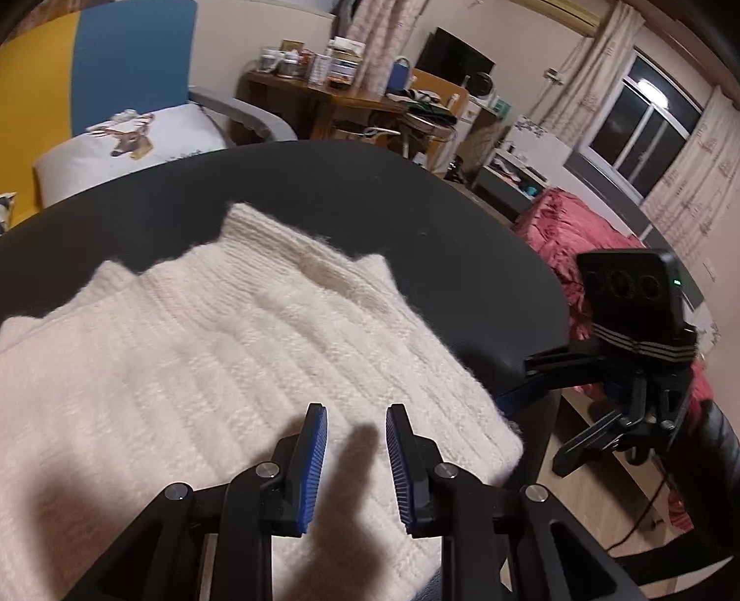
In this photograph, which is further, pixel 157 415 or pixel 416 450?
pixel 157 415

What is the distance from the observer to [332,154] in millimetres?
505

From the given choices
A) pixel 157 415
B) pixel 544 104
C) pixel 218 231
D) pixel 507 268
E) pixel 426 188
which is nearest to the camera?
pixel 157 415

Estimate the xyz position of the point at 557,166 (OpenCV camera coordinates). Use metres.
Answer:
(1.648, -1.216, 2.109)

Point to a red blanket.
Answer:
[583,224]

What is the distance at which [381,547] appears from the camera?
0.331 feet

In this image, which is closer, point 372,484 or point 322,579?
point 322,579

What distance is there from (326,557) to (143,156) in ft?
2.569

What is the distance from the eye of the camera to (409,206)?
1.473ft

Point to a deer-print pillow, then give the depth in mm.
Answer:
[131, 140], 475 mm

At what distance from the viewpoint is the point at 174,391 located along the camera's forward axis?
0.124m

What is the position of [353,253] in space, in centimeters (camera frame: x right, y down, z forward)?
(-1.7, -4.9, 31.7)

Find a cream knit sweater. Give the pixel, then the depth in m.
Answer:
(215,362), 0.143 m

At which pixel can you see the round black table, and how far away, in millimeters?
(411, 209), 443 millimeters

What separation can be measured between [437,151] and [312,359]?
208.2 cm

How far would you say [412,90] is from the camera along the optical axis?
1463mm

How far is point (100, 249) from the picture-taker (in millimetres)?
207

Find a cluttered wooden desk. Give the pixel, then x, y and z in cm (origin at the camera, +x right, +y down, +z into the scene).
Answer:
(353, 96), at (-5.4, -79.8, 98.3)

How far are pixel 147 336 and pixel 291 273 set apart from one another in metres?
0.105

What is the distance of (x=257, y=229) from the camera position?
206mm

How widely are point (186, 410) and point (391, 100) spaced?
161.7 cm

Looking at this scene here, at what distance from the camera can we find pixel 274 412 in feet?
0.432
